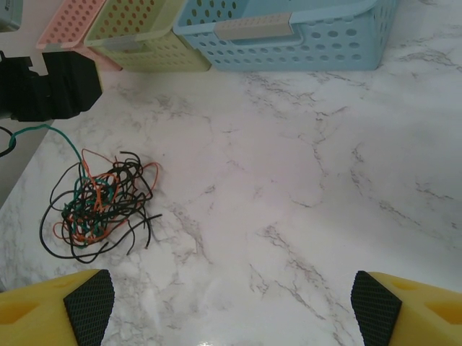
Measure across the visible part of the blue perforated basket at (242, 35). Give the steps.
True size ≈ 20.7 cm
Edge pixels: (178, 35), (388, 35)
Apparent size = 388 - 178 = 210 px
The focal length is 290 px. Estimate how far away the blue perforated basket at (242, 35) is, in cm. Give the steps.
Distance = focal length × true size / apparent size = 290 × 20.7 / 210 = 28.6 cm
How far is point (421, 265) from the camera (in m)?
0.194
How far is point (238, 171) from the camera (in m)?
0.301
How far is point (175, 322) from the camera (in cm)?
27.3
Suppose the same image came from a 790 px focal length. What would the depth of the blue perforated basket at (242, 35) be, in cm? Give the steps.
Distance = focal length × true size / apparent size = 790 × 20.7 / 210 = 77.9 cm
